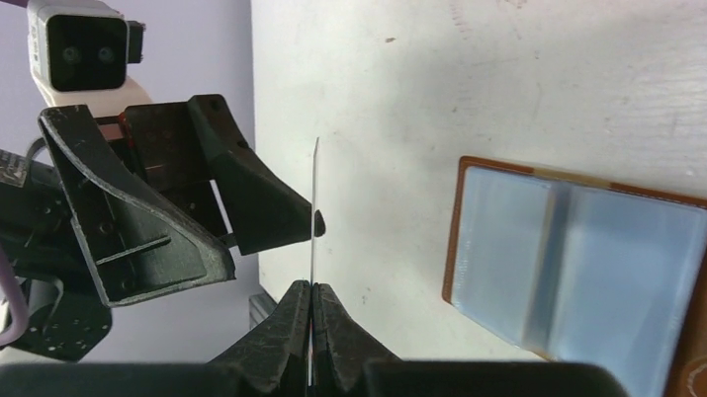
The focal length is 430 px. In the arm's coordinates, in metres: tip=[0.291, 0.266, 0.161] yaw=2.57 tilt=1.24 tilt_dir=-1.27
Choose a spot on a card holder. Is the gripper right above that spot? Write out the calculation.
Card holder: at (594, 264)
Spot straight below the gripper: (590, 246)
Error right in the picture: about 0.004 m
Error up in the picture: about -0.008 m
Picture right, in the arm's axes = (cos(yaw), sin(yaw)) = (cos(2.57), sin(2.57)) = (-0.841, 0.541)
Picture up, in the arm's axes = (-sin(yaw), cos(yaw)) = (-0.541, -0.841)
Move = error right * picture right + error up * picture up = 0.004 * (-0.841, 0.541) + (-0.008) * (-0.541, -0.841) = (0.001, 0.009) m
Target = tip + move = (0.291, 0.266) + (0.001, 0.009) = (0.292, 0.275) m
Length of the move = sqrt(0.001^2 + 0.009^2) = 0.009 m
Lined up (within 0.02 m)? 0.009 < 0.02, so yes
